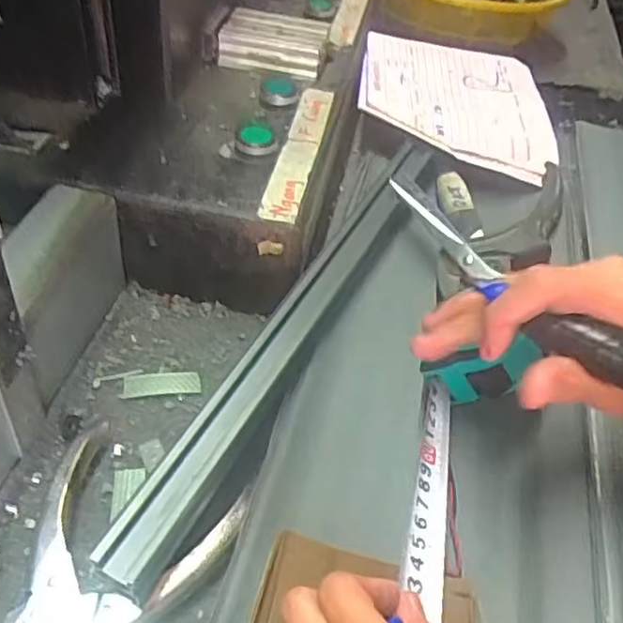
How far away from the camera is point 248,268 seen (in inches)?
16.17

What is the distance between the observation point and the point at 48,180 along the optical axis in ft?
1.28

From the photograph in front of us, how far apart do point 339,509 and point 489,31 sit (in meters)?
0.54

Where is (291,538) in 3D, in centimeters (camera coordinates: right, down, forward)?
(-0.9, 9.9, 28.7)

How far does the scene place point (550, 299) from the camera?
256 mm

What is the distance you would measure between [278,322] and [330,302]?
0.04 metres

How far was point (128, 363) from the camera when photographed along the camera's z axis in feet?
1.30

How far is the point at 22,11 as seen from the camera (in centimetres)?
40.7

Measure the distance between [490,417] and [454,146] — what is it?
0.792ft

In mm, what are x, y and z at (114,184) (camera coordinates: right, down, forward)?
(-118, -76, 393)

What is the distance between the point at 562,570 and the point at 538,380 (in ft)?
0.34

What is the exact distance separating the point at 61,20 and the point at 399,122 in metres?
0.25

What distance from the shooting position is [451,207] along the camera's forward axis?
0.49 metres

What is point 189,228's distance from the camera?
396 mm

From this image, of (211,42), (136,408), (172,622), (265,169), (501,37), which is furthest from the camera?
(501,37)

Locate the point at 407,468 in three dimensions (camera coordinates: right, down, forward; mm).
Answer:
(51, 84, 350)

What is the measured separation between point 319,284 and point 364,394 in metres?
0.07

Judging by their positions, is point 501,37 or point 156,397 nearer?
point 156,397

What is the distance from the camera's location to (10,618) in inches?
10.91

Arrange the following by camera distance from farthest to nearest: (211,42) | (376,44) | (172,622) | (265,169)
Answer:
(376,44) → (211,42) → (265,169) → (172,622)

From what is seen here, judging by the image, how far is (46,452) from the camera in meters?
0.35

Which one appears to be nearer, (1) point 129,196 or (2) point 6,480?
(2) point 6,480

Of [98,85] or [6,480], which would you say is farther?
[98,85]
